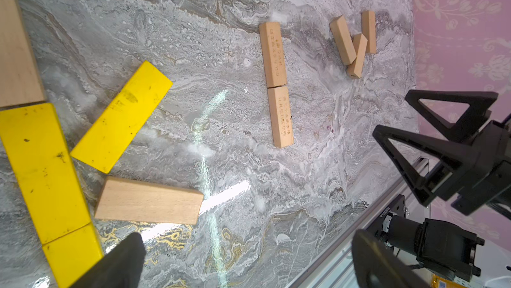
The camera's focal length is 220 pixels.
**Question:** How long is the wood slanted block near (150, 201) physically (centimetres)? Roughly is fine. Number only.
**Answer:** 9

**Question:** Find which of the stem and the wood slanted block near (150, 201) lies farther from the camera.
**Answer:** wood slanted block

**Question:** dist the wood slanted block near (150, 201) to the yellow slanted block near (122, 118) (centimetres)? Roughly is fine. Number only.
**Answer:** 7

